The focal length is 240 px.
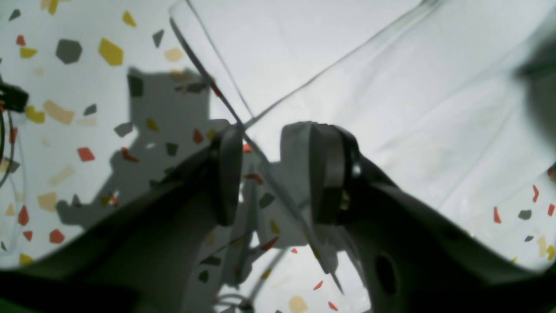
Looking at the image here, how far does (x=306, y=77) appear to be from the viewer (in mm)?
138

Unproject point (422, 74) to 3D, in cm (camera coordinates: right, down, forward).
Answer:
(8.3, -5.0, 14.0)

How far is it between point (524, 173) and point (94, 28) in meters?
0.277

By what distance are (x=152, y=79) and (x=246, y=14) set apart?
0.214ft

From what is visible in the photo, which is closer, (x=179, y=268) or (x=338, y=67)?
(x=179, y=268)

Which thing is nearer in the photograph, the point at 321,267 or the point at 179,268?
the point at 179,268

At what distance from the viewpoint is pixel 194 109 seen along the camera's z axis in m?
0.139

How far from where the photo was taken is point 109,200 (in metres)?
0.145

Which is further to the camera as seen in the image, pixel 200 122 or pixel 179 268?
pixel 200 122

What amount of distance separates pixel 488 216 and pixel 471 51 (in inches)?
4.18

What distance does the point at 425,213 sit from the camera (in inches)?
2.48

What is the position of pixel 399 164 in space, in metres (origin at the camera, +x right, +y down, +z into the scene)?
(0.073, 0.004, 0.147)

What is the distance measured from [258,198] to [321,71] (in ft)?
0.280

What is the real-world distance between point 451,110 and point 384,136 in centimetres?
4.4

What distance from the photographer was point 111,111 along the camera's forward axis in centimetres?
13.8

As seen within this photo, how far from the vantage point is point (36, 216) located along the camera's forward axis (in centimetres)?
14.4

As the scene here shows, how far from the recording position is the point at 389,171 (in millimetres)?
147

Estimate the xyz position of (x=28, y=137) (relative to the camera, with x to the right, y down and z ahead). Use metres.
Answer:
(-0.151, -0.013, 0.137)

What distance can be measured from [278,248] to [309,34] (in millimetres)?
132

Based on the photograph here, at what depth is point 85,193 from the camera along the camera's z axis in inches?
5.66

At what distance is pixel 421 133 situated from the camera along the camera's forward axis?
14.5 centimetres
